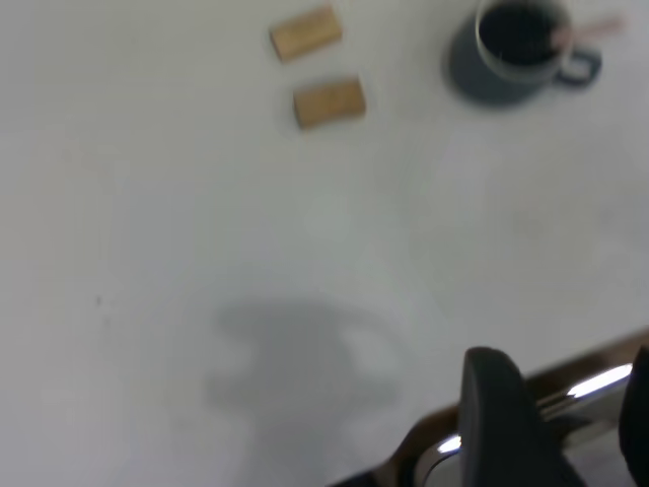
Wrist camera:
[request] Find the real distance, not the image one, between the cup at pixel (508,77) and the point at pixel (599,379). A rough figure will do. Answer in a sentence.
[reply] The estimated distance from the point at pixel (599,379) to the cup at pixel (508,77) is 28 centimetres.
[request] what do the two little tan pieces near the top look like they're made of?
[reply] wood, by the look of it
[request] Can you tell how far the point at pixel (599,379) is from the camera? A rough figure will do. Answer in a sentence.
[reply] The camera's distance to the point at pixel (599,379) comes out to 57 centimetres.
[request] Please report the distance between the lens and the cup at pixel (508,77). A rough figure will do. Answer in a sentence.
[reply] The camera is separated from the cup at pixel (508,77) by 52 centimetres.
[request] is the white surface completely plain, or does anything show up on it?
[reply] it's mostly plain, with a soft grey shadow near the bottom and a few tiny dark specks on the left.
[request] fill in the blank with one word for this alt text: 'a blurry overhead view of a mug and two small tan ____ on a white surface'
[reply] blocks
